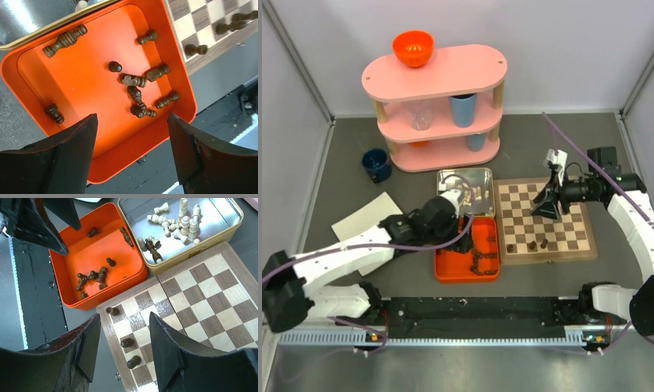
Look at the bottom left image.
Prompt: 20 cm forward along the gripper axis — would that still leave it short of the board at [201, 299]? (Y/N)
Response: N

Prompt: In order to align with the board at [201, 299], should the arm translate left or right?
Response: right

